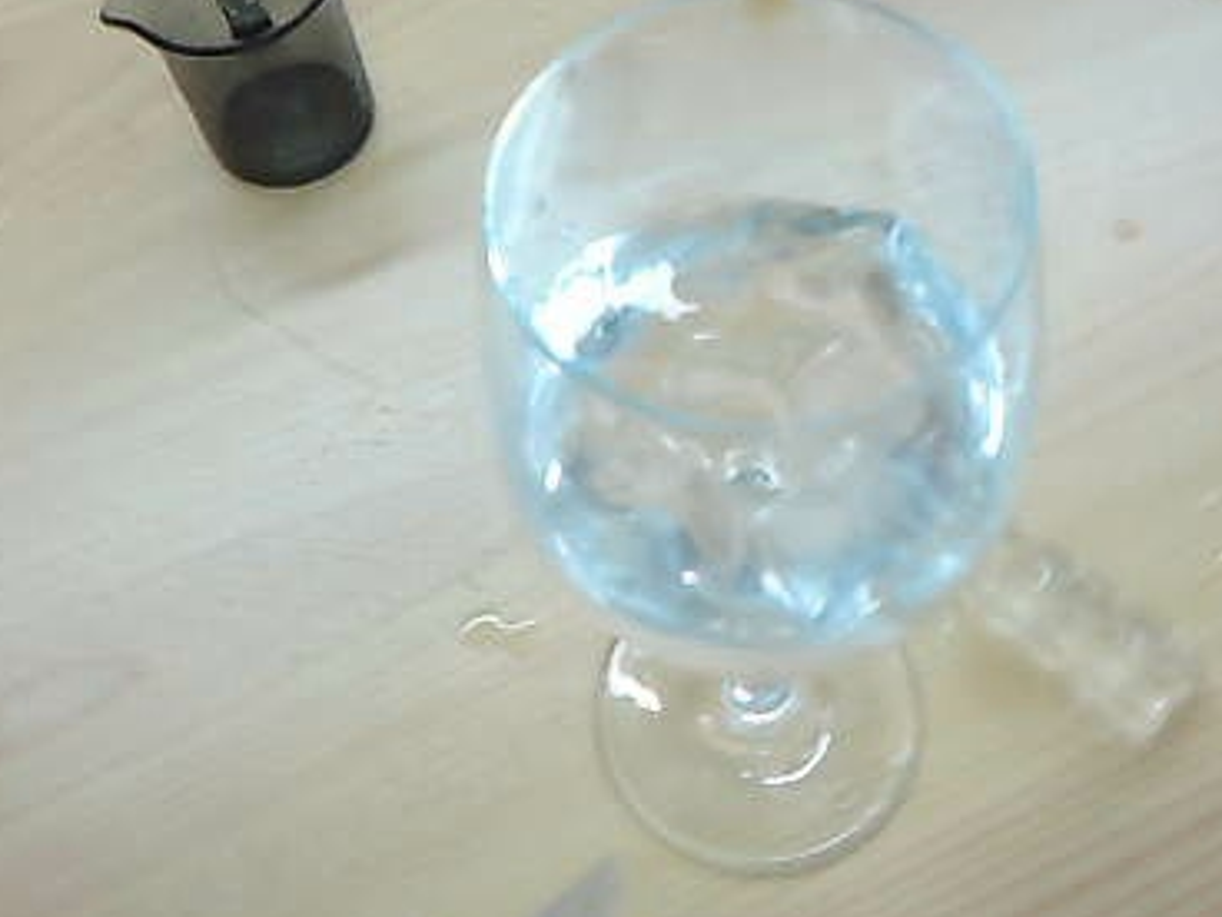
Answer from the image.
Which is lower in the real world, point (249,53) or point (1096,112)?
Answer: point (1096,112)
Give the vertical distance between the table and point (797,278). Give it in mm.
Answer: 169
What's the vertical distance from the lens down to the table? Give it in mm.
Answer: 346
